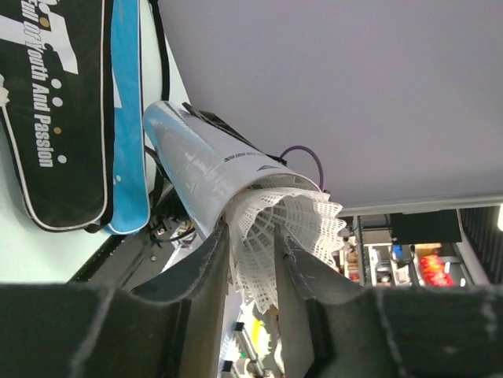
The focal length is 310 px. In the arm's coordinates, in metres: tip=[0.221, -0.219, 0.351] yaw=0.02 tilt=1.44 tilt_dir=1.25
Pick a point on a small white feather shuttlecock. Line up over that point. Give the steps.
Small white feather shuttlecock: at (304, 210)
Spot straight below the gripper: (250, 227)
Gap right in the image ≈ 0.019 m
Gap up in the image ≈ 0.012 m
Image right, in the arm's axes = (cos(yaw), sin(yaw)) = (cos(0.02), sin(0.02)) = (1.000, 0.020)
Image up, in the arm's axes = (-sin(yaw), cos(yaw)) = (-0.020, 1.000)
Move = gap right × image right + gap up × image up = 0.019 × (1.000, 0.020) + 0.012 × (-0.020, 1.000) = (0.019, 0.012) m
New position = tip + move = (0.221, -0.219) + (0.019, 0.012) = (0.240, -0.207) m
Length of the move = √(0.019² + 0.012²) = 0.022 m
Lined up before moving (within 0.02 m)? 0.022 ≥ 0.02, so no
